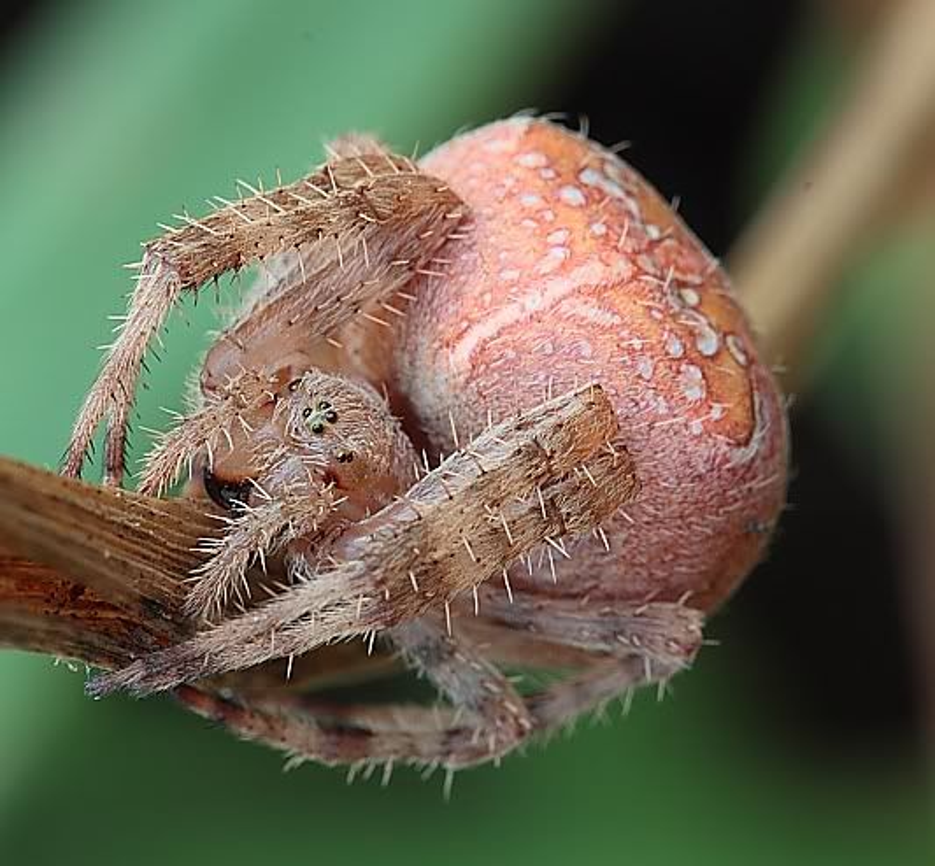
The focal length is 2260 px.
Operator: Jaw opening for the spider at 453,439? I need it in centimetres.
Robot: That'd be about 1.2 cm.
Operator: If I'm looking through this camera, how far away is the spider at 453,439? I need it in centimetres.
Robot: I'd estimate 4.6 cm.
